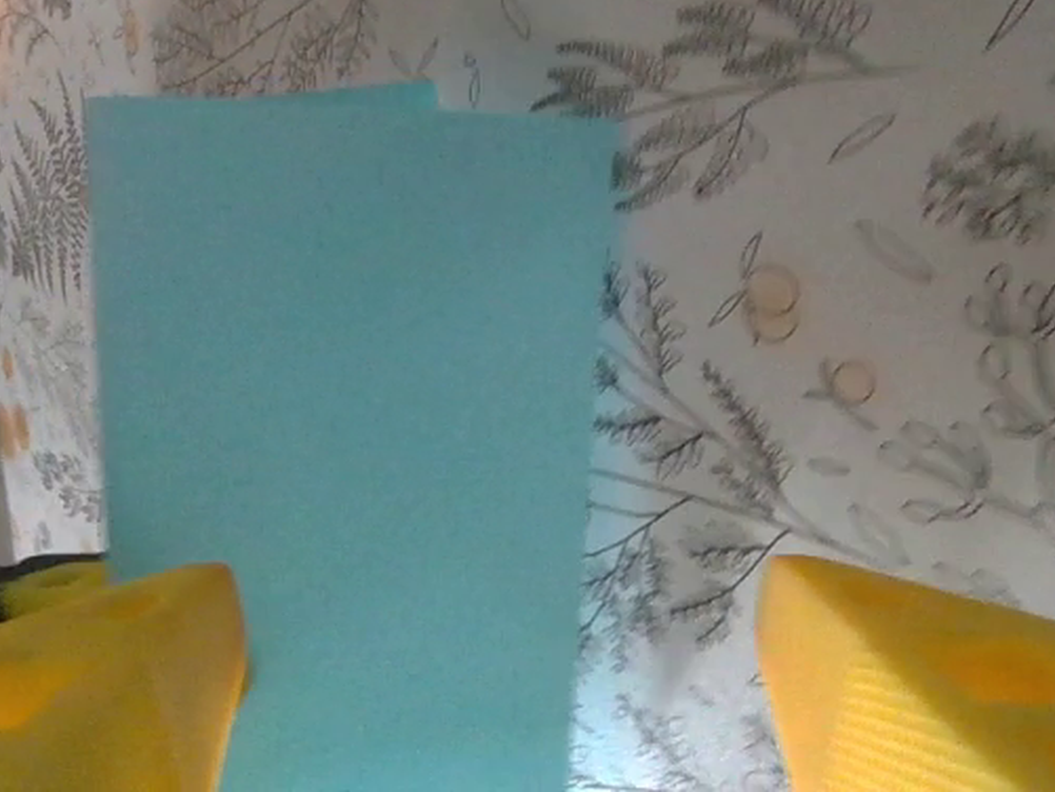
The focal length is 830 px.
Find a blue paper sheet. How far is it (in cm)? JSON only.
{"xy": [350, 281], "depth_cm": 15.3}
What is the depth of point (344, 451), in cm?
15.6
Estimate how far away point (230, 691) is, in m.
0.090
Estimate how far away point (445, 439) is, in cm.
15.9
